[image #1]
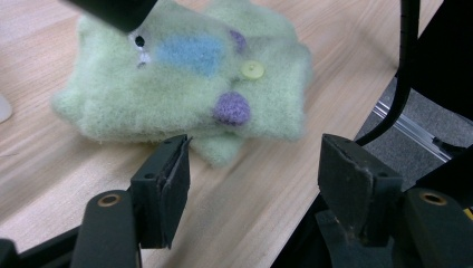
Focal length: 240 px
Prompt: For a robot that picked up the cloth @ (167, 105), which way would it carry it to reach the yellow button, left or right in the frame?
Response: right

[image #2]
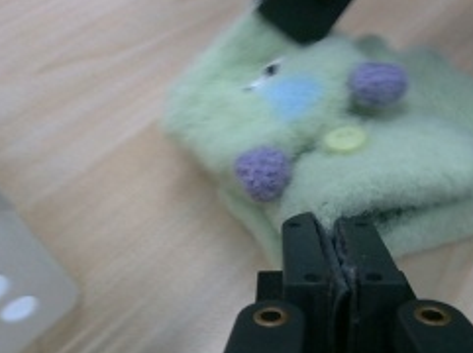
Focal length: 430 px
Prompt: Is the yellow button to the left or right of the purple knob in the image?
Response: right

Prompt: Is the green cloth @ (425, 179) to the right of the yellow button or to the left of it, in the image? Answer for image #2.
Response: right

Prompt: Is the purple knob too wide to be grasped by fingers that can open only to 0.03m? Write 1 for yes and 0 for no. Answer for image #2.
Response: 0

